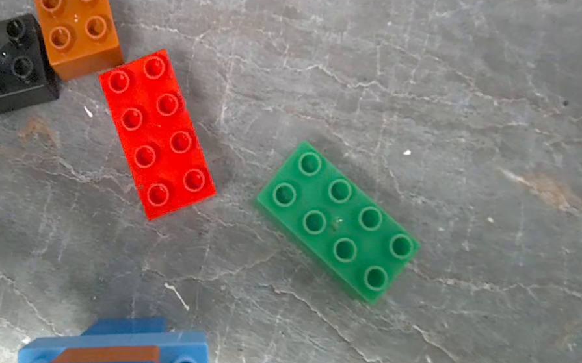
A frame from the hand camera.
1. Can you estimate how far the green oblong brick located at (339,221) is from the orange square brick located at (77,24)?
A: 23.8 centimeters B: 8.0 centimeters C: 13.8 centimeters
C: 13.8 centimeters
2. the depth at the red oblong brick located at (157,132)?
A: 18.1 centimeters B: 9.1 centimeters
A: 18.1 centimeters
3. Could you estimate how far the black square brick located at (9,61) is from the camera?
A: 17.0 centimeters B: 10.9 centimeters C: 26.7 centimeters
A: 17.0 centimeters
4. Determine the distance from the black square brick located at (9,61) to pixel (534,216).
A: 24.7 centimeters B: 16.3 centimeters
A: 24.7 centimeters
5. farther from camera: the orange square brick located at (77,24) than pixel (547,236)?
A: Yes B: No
B: No
